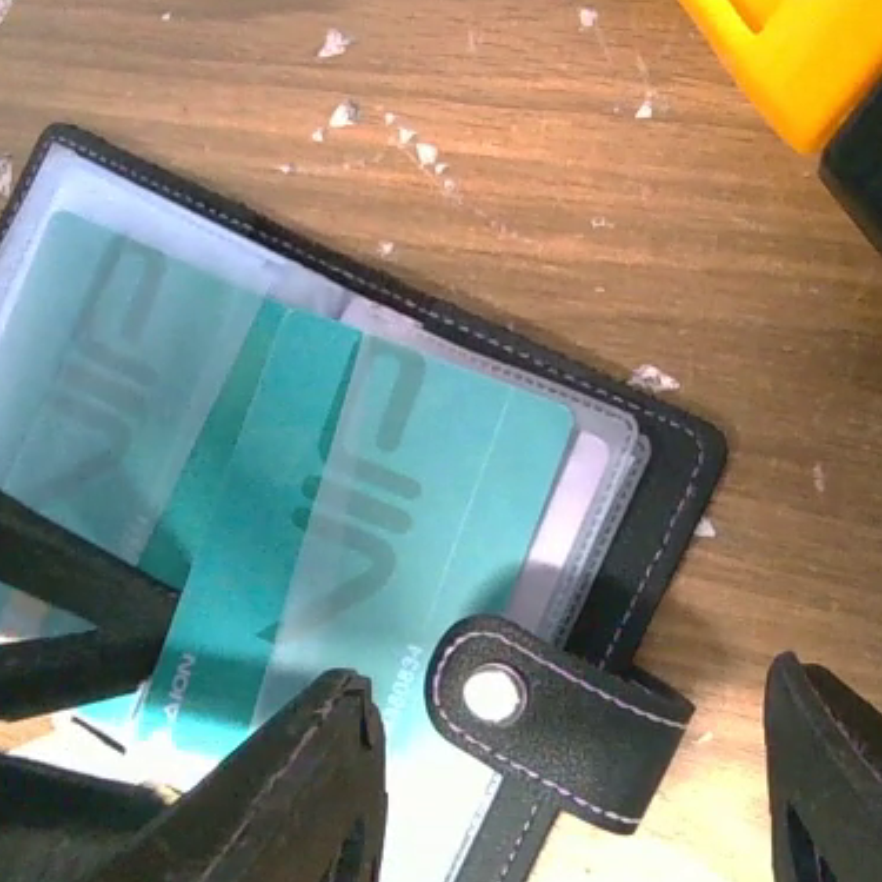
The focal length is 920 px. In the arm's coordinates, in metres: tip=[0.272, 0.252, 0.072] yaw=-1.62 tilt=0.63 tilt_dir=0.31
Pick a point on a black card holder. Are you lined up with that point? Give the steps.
Black card holder: pixel (591, 697)
Where the gripper would land, going straight down: (666, 646)
Gap right in the image ≈ -0.009 m
Gap up in the image ≈ -0.006 m
Image right, in the arm's axes = (cos(yaw), sin(yaw)) = (cos(-1.62), sin(-1.62)) = (-0.049, -0.999)
Image up, in the arm's axes = (-sin(yaw), cos(yaw)) = (0.999, -0.049)
Move = gap right × image right + gap up × image up = -0.009 × (-0.049, -0.999) + (-0.006) × (0.999, -0.049) = (-0.006, 0.009) m
Target = tip + move = (0.272, 0.252) + (-0.006, 0.009) = (0.266, 0.261) m
Distance to move = √((-0.006)² + 0.009²) = 0.011 m
Lined up (within 0.02 m)? 0.011 < 0.02, so yes
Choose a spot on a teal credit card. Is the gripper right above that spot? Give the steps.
Teal credit card: pixel (391, 471)
Where the gripper would land, going straight down: (666, 646)
Gap right in the image ≈ -0.045 m
Gap up in the image ≈ 0.029 m
Image right, in the arm's axes = (cos(yaw), sin(yaw)) = (cos(-1.62), sin(-1.62)) = (-0.049, -0.999)
Image up, in the arm's axes = (-sin(yaw), cos(yaw)) = (0.999, -0.049)
Move = gap right × image right + gap up × image up = -0.045 × (-0.049, -0.999) + 0.029 × (0.999, -0.049) = (0.031, 0.044) m
Target = tip + move = (0.272, 0.252) + (0.031, 0.044) = (0.303, 0.296) m
Distance to move = √(0.031² + 0.044²) = 0.054 m
Lined up (within 0.02 m)? 0.054 ≥ 0.02, so no
